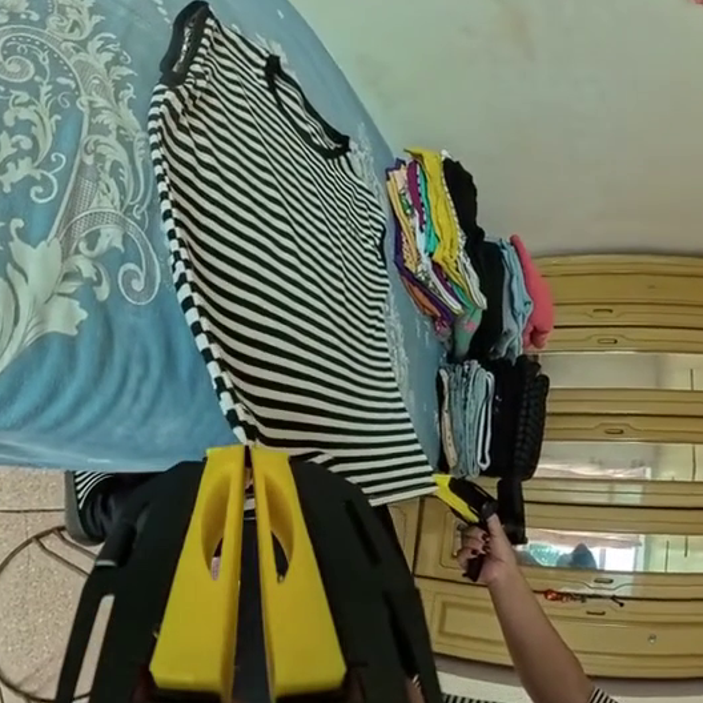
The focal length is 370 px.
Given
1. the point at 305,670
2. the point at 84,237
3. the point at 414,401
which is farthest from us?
the point at 414,401

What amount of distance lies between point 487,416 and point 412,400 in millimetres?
449

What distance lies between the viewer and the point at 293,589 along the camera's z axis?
0.07 metres

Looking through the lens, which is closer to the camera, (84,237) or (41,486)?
(84,237)

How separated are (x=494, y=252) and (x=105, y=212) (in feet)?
4.89

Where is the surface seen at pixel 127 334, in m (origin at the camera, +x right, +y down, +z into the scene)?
(-0.167, -0.021, 0.254)

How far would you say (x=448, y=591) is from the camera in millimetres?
1612

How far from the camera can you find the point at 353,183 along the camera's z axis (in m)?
0.84

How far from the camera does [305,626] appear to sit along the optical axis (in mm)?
58

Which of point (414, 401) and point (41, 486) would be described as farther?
point (414, 401)

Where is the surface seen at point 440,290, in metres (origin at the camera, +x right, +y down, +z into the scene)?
(0.272, -0.190, 1.175)

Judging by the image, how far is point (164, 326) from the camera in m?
0.29

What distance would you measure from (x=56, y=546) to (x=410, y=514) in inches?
64.34

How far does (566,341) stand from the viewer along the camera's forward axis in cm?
173.6

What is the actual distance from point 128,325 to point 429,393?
1.14 meters

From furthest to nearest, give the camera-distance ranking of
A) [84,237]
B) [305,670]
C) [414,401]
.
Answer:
[414,401]
[84,237]
[305,670]

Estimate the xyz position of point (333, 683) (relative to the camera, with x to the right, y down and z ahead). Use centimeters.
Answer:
(0.1, 5.7, 4.9)

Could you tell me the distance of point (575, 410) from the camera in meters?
1.66

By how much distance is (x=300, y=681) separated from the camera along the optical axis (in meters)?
0.05

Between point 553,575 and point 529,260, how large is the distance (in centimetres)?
136.7

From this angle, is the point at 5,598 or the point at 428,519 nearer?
the point at 5,598

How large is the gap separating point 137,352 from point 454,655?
6.727 feet

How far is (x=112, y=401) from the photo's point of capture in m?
0.23
